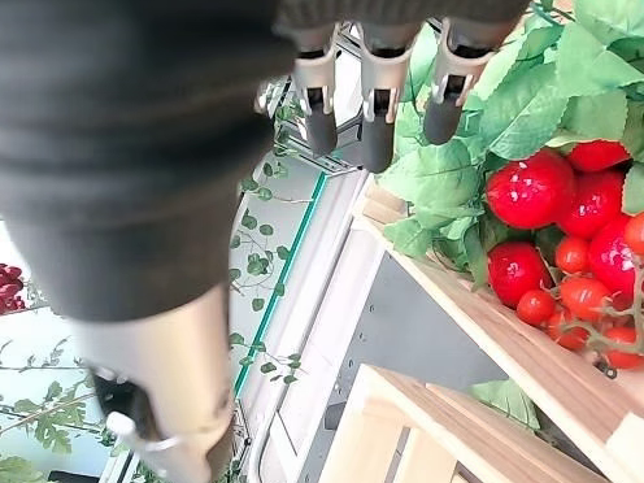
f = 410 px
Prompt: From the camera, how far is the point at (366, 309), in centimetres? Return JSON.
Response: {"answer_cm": 69.1}

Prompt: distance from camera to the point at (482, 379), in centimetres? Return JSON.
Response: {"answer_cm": 40.6}

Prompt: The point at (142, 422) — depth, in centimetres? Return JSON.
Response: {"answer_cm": 7.2}

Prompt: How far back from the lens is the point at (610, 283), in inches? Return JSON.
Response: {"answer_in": 10.2}

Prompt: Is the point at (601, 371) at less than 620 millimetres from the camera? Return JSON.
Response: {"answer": true}

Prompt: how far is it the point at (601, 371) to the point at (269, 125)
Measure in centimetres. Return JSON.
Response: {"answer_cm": 31.2}

